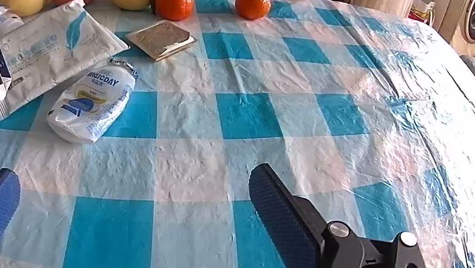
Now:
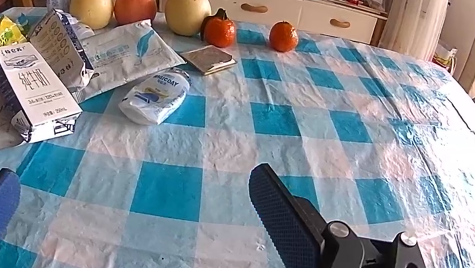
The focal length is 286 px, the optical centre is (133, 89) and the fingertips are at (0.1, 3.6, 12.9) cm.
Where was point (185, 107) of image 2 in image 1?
[130, 110]
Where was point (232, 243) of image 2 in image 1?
out of view
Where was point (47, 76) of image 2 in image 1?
out of view
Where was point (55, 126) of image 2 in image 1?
out of view
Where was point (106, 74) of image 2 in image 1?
[32, 77]
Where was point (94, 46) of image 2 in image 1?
[16, 42]
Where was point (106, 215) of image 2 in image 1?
out of view
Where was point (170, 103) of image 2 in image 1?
[108, 112]
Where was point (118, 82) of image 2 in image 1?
[46, 86]
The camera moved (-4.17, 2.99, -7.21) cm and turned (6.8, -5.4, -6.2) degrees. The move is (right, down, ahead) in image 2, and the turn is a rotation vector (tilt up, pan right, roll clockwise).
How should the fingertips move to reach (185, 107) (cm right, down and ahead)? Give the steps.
In image 1: (130, 110)
Lens distortion: small
Without the rotation = (130, 110) rotated by (-6.8, 5.4, 6.2) degrees = (153, 146)
Disparity in y = 146 - 107 = 39 px
Pixels from centre = 146 - 89 = 57 px
Depth = (focal length * move down - pixels from centre * move ahead) / disparity = (286 * 2.99 - 57 * (-7.21)) / 39 = (855.14 - (-410.97)) / 39 = 1266.11 / 39 = 32.5 cm
Right of the camera = (x - centre x) * depth / focal length = (185 - 133) * 32.5 / 286 = 5.9 cm
Down from the camera = (y - centre y) * depth / focal length = (107 - 89) * 32.5 / 286 = 2.0 cm
Offset = (right, down, depth) - fingertips = (5.9, 2.0, 32.5) - (0.1, 3.6, 12.9) = (5.8, -1.6, 19.6) cm
Between the fingers? no
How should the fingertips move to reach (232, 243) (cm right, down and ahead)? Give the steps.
In image 1: out of view, so can't triangulate
Depth: about 18.5 cm
Right of the camera: about 7.5 cm
Down from the camera: about 11.7 cm
Offset = (right, down, depth) - fingertips = (7.5, 11.7, 18.5) - (0.1, 3.6, 12.9) = (7.4, 8.1, 5.6) cm
Between the fingers? no
